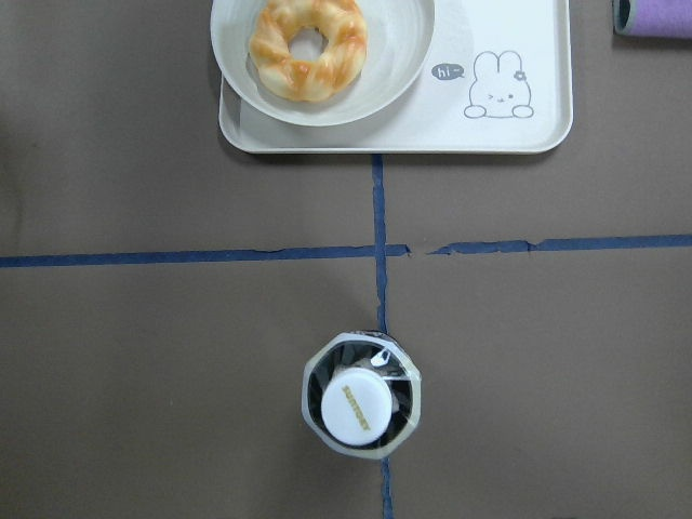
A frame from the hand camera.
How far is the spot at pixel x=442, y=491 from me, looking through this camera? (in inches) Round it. Approximately 16 inches.
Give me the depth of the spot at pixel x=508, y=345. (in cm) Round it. Approximately 41 centimeters.
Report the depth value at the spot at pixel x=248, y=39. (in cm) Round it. Approximately 46 centimeters.
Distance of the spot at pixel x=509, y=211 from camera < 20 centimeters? No.
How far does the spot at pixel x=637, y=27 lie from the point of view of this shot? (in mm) Approximately 427 millimeters.
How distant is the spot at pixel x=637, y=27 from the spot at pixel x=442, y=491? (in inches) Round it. Approximately 17 inches.
